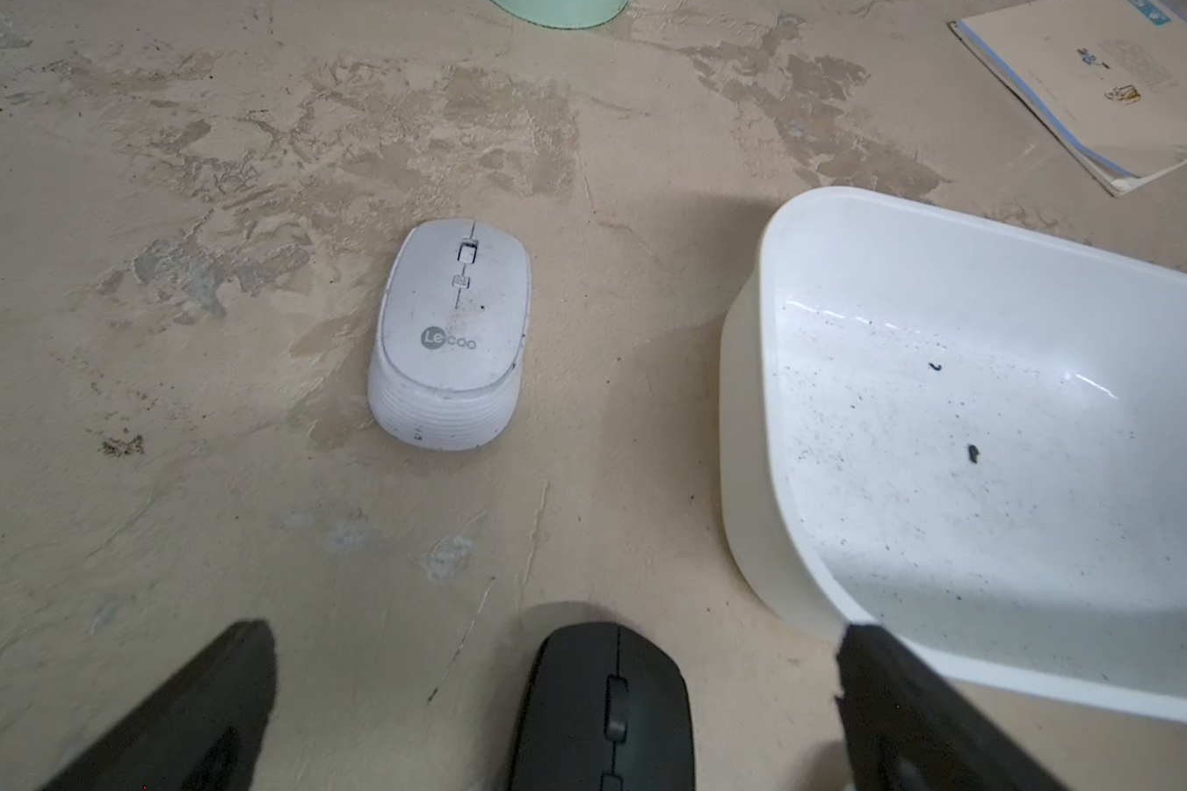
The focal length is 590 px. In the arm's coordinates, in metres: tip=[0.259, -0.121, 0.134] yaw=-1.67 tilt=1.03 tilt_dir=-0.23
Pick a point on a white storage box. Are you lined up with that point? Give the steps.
White storage box: pixel (1024, 491)
Going straight down, the gripper lands at: (492, 678)
Gap right in the image: about 0.232 m
Gap up in the image: about 0.066 m
Image right, in the arm's axes = (cos(yaw), sin(yaw)) = (cos(-1.67), sin(-1.67)) = (-0.099, -0.995)
Image up, in the arm's axes = (-sin(yaw), cos(yaw)) = (0.995, -0.099)
Move = gap right * image right + gap up * image up = 0.232 * (-0.099, -0.995) + 0.066 * (0.995, -0.099) = (0.043, -0.237) m
Goal = tip + move = (0.259, -0.121) + (0.043, -0.237) = (0.302, -0.358) m
Distance to move = sqrt(0.043^2 + (-0.237)^2) = 0.241 m
Lined up (within 0.02 m)? 0.241 >= 0.02, so no
